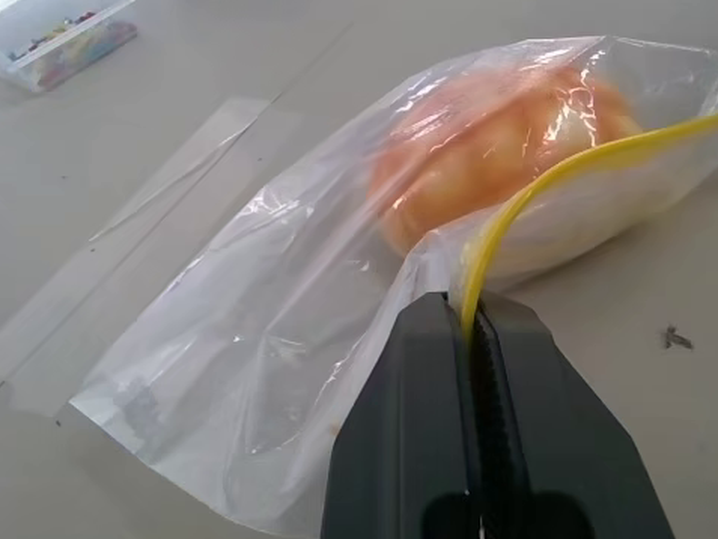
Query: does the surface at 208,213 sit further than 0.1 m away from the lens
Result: Yes
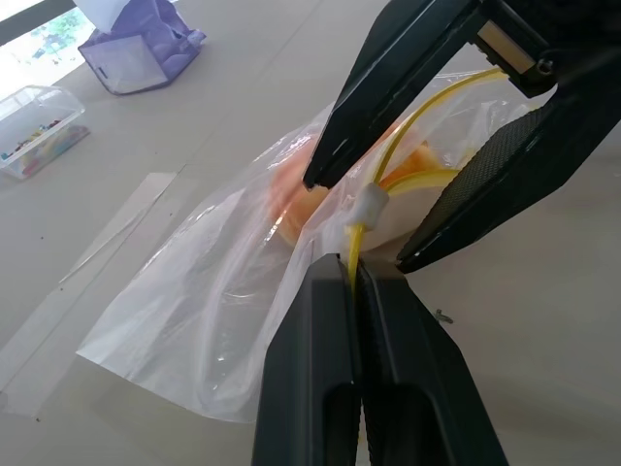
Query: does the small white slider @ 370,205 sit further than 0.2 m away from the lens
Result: No
